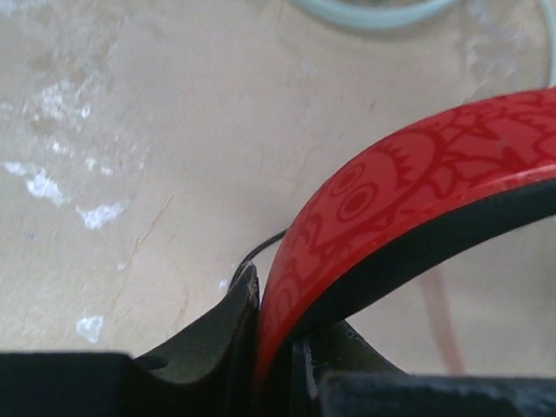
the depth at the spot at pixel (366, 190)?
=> 3.5 inches
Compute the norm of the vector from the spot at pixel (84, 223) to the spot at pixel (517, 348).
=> 12.8 inches
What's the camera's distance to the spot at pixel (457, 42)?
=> 12.8 inches
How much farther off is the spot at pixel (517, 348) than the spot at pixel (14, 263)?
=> 2.4 inches
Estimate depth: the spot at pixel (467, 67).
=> 12.9 inches
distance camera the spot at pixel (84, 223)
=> 11.5 inches
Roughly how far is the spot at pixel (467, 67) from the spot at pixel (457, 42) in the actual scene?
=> 0.8 inches
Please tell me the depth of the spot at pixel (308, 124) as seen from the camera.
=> 12.2 inches
